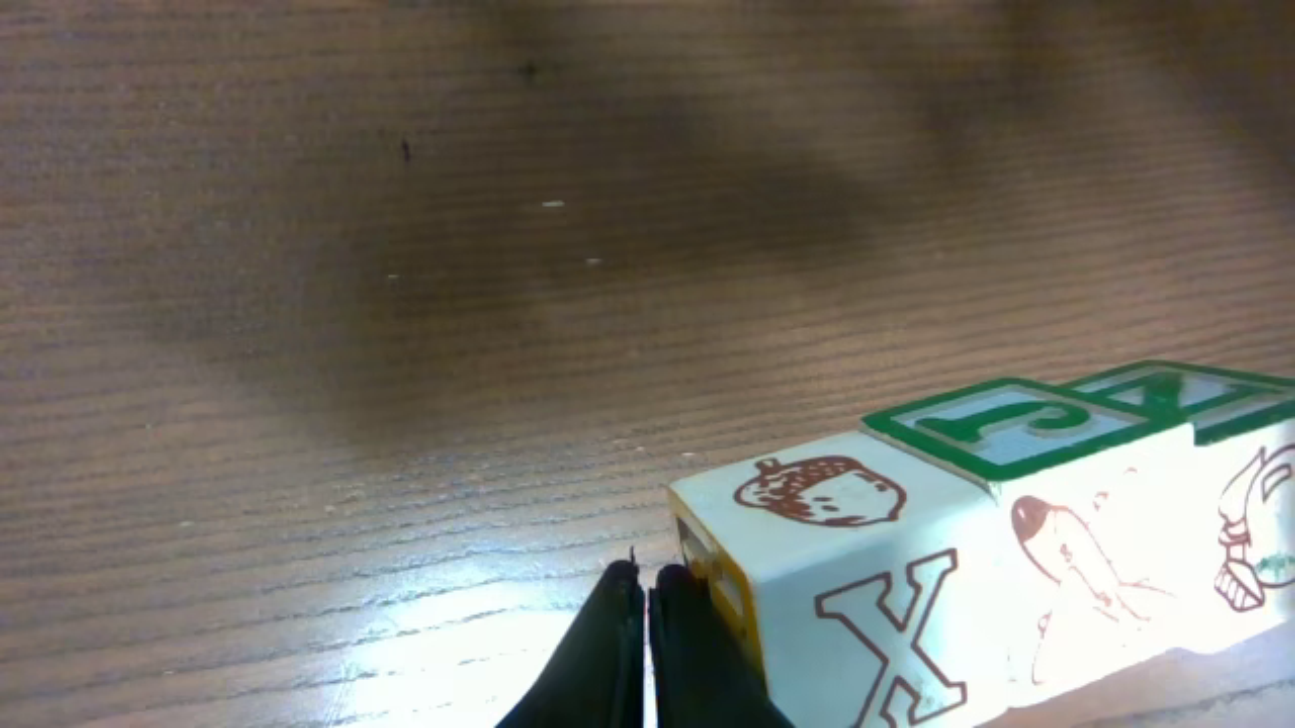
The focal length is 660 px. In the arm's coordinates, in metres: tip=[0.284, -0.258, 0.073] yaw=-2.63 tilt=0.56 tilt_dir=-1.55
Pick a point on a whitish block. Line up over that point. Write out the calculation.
Whitish block: pixel (1067, 453)
Going straight down, the gripper lands at: (560, 503)
Error right in the image: about 0.055 m
Error up in the image: about 0.022 m
Image right, in the arm's axes = (cos(yaw), sin(yaw)) = (cos(-2.63), sin(-2.63)) = (-0.872, -0.490)
Image up, in the arm's axes = (-sin(yaw), cos(yaw)) = (0.490, -0.872)
Move = error right * image right + error up * image up = 0.055 * (-0.872, -0.490) + 0.022 * (0.490, -0.872) = (-0.037, -0.046) m
Target = tip + move = (0.284, -0.258) + (-0.037, -0.046) = (0.247, -0.304) m
Length of the move = sqrt((-0.037)^2 + (-0.046)^2) = 0.059 m
Lined up before the move (within 0.02 m)? 0.059 >= 0.02, so no
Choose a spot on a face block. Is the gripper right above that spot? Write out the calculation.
Face block: pixel (1235, 504)
Going straight down, the gripper lands at: (560, 503)
Error right in the image: about 0.082 m
Error up in the image: about 0.015 m
Image right, in the arm's axes = (cos(yaw), sin(yaw)) = (cos(-2.63), sin(-2.63)) = (-0.872, -0.490)
Image up, in the arm's axes = (-sin(yaw), cos(yaw)) = (0.490, -0.872)
Move = error right * image right + error up * image up = 0.082 * (-0.872, -0.490) + 0.015 * (0.490, -0.872) = (-0.064, -0.053) m
Target = tip + move = (0.284, -0.258) + (-0.064, -0.053) = (0.220, -0.311) m
Length of the move = sqrt((-0.064)^2 + (-0.053)^2) = 0.083 m
Lined up (within 0.02 m)? 0.083 >= 0.02, so no
